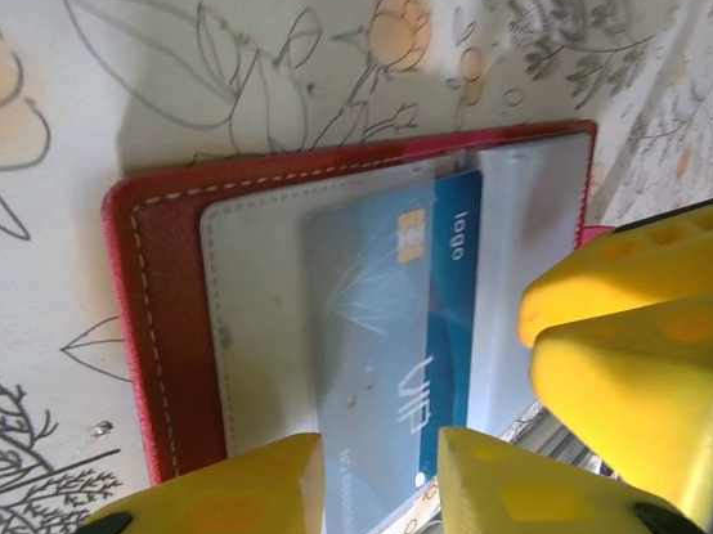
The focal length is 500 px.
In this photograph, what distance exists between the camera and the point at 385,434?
0.119 metres

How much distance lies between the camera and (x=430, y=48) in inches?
4.22

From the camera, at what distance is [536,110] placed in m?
0.146

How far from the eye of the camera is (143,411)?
7.9cm

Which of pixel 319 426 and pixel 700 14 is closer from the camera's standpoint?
pixel 319 426

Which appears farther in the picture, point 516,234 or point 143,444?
point 516,234

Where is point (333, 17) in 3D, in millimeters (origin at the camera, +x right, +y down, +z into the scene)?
(-4, -44, 88)

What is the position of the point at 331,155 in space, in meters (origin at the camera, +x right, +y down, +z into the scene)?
(-0.004, -0.020, 0.092)

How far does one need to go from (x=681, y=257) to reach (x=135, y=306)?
0.377ft

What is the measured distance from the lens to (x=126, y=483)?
0.277 feet

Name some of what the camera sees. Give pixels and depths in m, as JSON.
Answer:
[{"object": "blue credit card", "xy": [400, 349], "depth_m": 0.115}]

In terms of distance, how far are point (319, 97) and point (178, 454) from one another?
0.217 ft

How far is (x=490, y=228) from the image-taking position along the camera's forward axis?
5.09 inches

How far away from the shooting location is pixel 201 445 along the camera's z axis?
86 millimetres

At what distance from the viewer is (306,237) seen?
89 millimetres

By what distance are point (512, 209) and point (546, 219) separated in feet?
0.076

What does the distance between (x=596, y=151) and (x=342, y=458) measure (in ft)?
0.486

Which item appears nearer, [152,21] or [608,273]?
[152,21]
